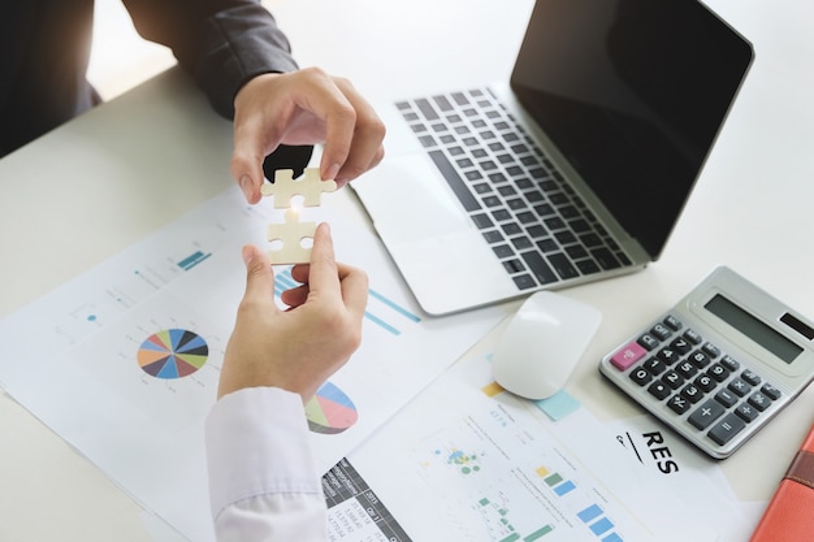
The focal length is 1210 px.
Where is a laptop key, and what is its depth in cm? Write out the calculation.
Position in the image: (454, 181)
Edge pixels: (433, 151), (475, 209)
Apparent span = sqrt((475 - 433)^2 + (209 - 151)^2) = 72 px
Real span: about 6.8 cm
Distance = focal length * real span / apparent span = 1210 * 6.8 / 72 = 114.3 cm
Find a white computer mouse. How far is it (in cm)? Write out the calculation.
Position in the image: (544, 345)
Edge pixels: (505, 389), (580, 302)
Apparent span = sqrt((580 - 505)^2 + (389 - 302)^2) = 115 px
Real span: about 9.5 cm
Distance = focal length * real span / apparent span = 1210 * 9.5 / 115 = 100.0 cm
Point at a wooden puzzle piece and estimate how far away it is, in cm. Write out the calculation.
Position in the image: (297, 187)
Edge pixels: (260, 190), (336, 185)
Apparent span = sqrt((336 - 260)^2 + (190 - 185)^2) = 76 px
Real span: about 6.1 cm
Distance = focal length * real span / apparent span = 1210 * 6.1 / 76 = 97.1 cm
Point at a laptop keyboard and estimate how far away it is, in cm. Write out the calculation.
Position in the image: (511, 190)
Edge pixels: (428, 99), (589, 273)
Apparent span = sqrt((589 - 428)^2 + (273 - 99)^2) = 237 px
Real span: about 22.4 cm
Distance = focal length * real span / apparent span = 1210 * 22.4 / 237 = 114.4 cm
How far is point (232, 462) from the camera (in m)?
0.85
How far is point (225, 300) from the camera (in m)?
1.02
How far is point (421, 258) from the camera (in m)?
1.07
